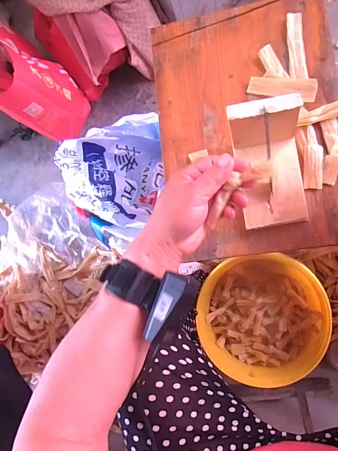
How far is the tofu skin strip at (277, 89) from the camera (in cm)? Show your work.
Endpoints: (247, 88), (317, 90)
Real span ≈ 9.1 cm
Apparent span = √((317 - 247)² + (90 - 88)²) = 70 px
Focal length ≈ 280 px
Distance from the camera = focal length × real span / apparent span = 280 × 9.1 / 70 = 36.4 cm
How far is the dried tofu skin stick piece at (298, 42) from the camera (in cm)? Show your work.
Endpoints: (292, 12), (299, 78)
Real span ≈ 8.6 cm
Apparent span = √((299 - 292)² + (78 - 12)²) = 66 px
Distance from the camera = focal length × real span / apparent span = 280 × 8.6 / 66 = 36.5 cm
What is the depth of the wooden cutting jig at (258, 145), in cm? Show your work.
Endpoints: (263, 98), (283, 224)
Real span ≈ 14.5 cm
Apparent span = √((283 - 263)² + (224 - 98)²) = 128 px
Distance from the camera = focal length × real span / apparent span = 280 × 14.5 / 128 = 31.7 cm
